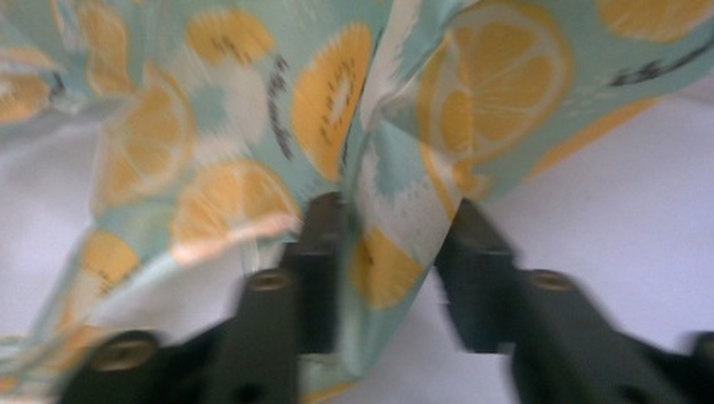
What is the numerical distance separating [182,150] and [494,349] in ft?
0.615

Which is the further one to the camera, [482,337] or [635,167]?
[635,167]

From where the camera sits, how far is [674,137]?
17.9 cm

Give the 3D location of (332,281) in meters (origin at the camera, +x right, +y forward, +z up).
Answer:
(-0.005, 0.077, -0.017)

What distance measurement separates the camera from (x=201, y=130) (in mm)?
199

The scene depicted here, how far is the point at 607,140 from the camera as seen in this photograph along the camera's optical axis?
0.592 feet

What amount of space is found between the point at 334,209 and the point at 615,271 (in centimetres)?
12.8

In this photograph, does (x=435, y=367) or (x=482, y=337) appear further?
(x=435, y=367)

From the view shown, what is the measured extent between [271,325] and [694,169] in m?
0.207

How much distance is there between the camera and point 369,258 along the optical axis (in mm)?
91

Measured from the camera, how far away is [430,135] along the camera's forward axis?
0.079 metres

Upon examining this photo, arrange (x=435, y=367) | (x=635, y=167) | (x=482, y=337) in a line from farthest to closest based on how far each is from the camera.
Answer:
(x=635, y=167) > (x=435, y=367) > (x=482, y=337)

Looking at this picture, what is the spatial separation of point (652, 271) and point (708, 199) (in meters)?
0.048

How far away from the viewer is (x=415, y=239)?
0.279 feet

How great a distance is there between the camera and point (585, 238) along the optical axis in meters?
0.158

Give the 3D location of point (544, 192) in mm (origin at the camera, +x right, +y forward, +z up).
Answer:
(87, 169, 4)

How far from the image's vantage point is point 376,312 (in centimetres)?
9.1

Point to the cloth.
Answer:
(253, 127)
